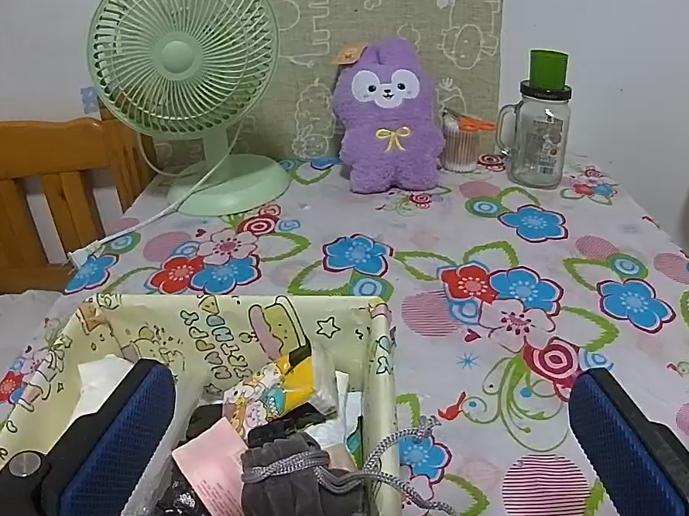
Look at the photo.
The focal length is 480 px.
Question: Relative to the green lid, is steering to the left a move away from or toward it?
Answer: away from

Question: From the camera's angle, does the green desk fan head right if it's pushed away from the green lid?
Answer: no

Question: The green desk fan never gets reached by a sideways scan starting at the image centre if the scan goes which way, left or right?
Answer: right

